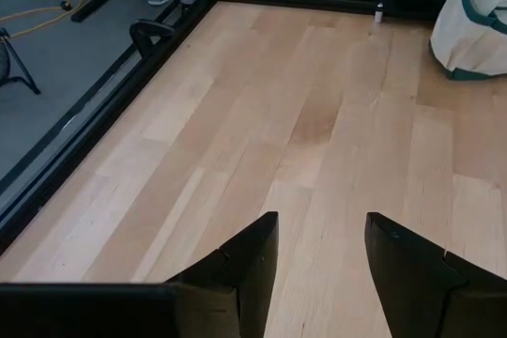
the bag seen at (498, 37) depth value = 355 millimetres.
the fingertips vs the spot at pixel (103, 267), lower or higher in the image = Higher.
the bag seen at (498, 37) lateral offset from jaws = Right: 231 millimetres.
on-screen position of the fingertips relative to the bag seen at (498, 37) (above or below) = Below.
